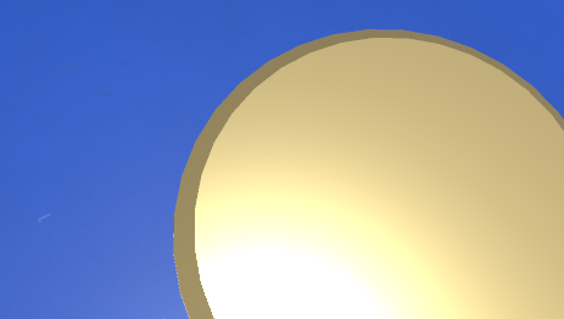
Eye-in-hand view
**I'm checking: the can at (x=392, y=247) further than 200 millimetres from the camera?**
no

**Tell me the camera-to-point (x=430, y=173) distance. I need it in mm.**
I'd say 140 millimetres.

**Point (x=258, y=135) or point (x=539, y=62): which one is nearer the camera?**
Point (x=258, y=135).

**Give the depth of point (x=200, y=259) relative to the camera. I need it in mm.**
Estimated at 132 millimetres.

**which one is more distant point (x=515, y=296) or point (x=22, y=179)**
It would be point (x=22, y=179).

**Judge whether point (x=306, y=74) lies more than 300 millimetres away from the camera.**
no

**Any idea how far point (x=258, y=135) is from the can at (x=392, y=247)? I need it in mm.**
My estimate is 33 millimetres.

